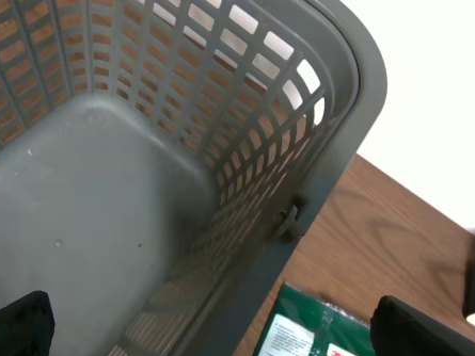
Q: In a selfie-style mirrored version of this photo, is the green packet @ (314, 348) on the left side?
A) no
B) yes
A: B
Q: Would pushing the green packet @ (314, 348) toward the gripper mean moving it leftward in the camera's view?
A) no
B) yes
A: B
